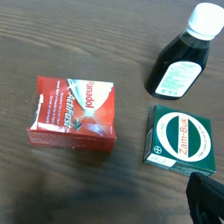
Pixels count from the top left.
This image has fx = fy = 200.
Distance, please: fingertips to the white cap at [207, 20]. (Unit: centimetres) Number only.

17.9

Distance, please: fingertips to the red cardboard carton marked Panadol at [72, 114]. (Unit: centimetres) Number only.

10.7

